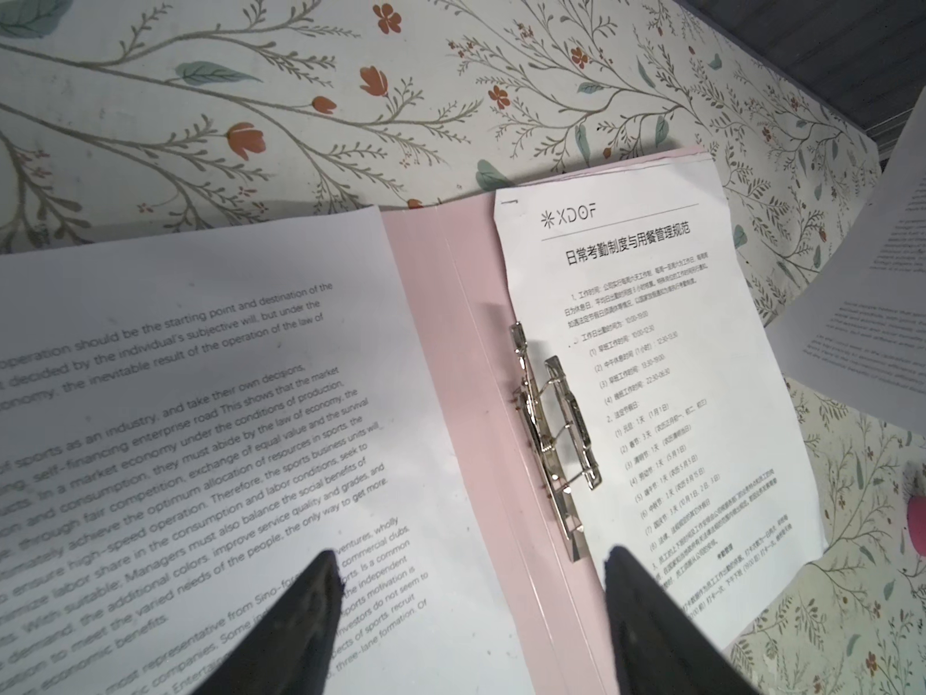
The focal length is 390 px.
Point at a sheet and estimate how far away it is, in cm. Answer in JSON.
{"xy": [627, 283], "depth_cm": 26.0}
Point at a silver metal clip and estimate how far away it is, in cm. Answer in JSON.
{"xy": [526, 394], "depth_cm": 21.1}
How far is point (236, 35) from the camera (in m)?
0.178
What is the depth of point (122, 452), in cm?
13.9
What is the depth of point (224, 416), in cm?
15.3
